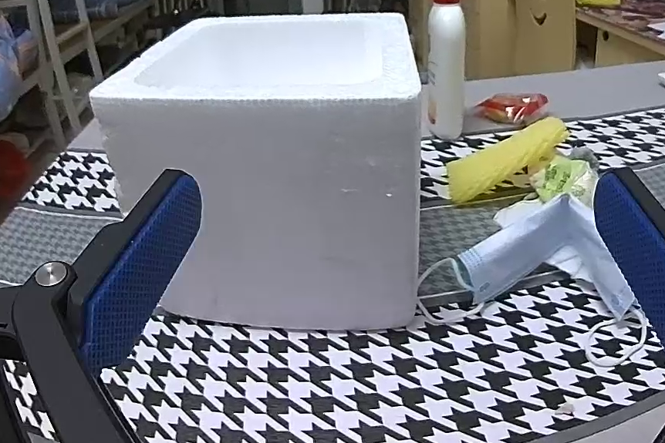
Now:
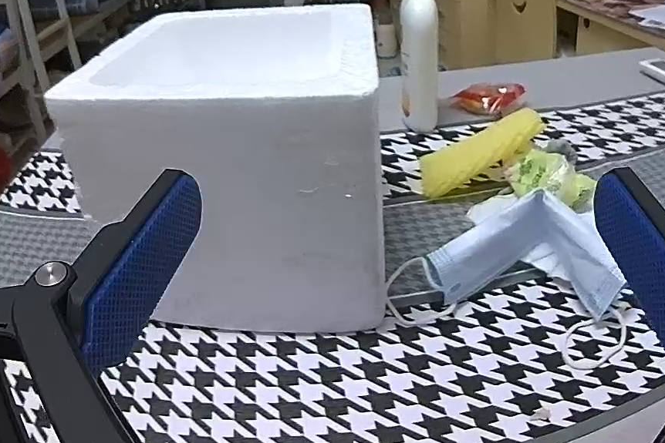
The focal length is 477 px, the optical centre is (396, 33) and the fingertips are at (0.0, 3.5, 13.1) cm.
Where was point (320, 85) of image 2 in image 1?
[364, 89]
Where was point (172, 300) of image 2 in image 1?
[204, 298]
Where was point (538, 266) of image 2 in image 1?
[562, 268]
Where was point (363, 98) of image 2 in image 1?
[408, 102]
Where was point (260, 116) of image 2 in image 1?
[303, 118]
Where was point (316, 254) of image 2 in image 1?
[354, 253]
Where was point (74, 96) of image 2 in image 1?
[121, 95]
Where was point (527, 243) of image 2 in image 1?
[552, 246]
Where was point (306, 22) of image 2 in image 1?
[343, 29]
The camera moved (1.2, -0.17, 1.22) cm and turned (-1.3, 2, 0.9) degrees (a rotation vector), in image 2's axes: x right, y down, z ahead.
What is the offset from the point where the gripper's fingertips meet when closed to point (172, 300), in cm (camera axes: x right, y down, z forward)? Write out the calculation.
In image 1: (204, 298)
Lens distortion: too large to triangulate
Depth by eye ≈ 22.9 cm
Right of the camera ≈ -13.4 cm
Down from the camera ≈ 16.1 cm
Offset = (right, down, depth) - fingertips = (-13.4, 16.1, 22.9) - (0.0, 3.5, 13.1) = (-13.4, 12.6, 9.8) cm
Between the fingers? no
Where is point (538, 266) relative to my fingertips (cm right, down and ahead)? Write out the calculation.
In image 1: (562, 268)
Lens distortion: too large to triangulate
Depth by eye ≈ 28.3 cm
Right of the camera ≈ 9.5 cm
Down from the camera ≈ 15.7 cm
Offset = (right, down, depth) - fingertips = (9.5, 15.7, 28.3) - (0.0, 3.5, 13.1) = (9.5, 12.2, 15.2) cm
Between the fingers? no
